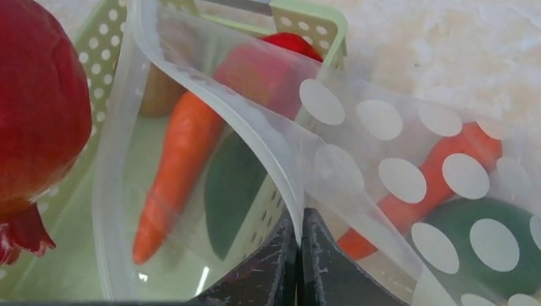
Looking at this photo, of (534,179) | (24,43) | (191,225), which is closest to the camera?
(24,43)

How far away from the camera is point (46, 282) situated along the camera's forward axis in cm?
37.9

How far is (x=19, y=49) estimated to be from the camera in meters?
0.121

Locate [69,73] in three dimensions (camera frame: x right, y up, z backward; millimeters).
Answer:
(-57, 23, -134)

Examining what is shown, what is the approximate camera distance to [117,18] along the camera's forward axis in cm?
39.0

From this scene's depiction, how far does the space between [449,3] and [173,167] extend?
0.898ft

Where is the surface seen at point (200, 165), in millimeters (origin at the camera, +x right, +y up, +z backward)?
(-54, -10, -354)

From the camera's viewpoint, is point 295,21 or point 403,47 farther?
point 403,47

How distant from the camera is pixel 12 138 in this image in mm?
116

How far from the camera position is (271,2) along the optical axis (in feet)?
1.076

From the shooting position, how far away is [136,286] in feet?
1.162

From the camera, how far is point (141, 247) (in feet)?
1.100

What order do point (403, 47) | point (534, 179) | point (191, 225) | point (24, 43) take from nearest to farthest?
point (24, 43) → point (534, 179) → point (191, 225) → point (403, 47)

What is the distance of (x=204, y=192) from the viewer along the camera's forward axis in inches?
13.82

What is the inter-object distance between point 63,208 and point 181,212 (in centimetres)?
11.9

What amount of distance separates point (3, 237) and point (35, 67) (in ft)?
0.158

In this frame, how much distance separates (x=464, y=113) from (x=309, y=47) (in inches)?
5.16

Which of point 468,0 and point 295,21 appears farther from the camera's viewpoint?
point 468,0

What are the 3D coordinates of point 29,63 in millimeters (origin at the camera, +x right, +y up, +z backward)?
(-62, 23, -122)

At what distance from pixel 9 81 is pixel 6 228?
0.139 ft

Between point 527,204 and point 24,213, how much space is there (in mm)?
293

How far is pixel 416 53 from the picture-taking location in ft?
1.215

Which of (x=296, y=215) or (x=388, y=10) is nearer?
(x=296, y=215)
